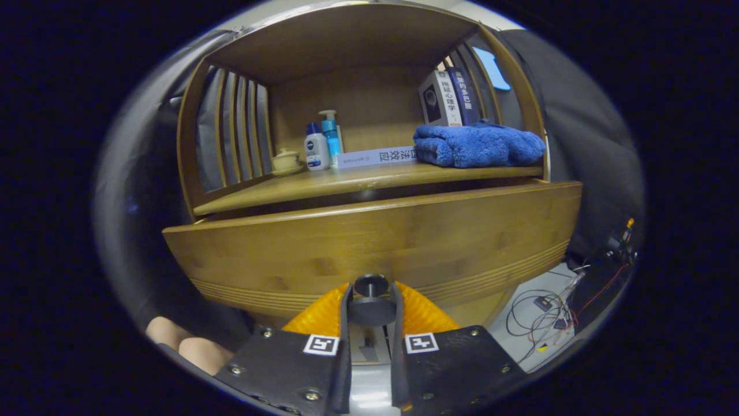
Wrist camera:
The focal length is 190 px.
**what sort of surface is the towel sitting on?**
it's on a wooden shelf with slatted sides.

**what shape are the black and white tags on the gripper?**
roughly square

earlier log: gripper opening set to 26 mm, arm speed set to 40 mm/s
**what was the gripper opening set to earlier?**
26 mm

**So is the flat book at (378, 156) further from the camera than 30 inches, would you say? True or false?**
false

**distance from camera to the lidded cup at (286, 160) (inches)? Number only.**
16.3

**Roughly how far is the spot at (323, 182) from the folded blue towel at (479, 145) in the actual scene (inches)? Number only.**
7.3

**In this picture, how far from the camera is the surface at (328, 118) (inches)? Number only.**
16.5

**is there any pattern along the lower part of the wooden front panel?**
yes, it has several horizontal grooved lines running across it.

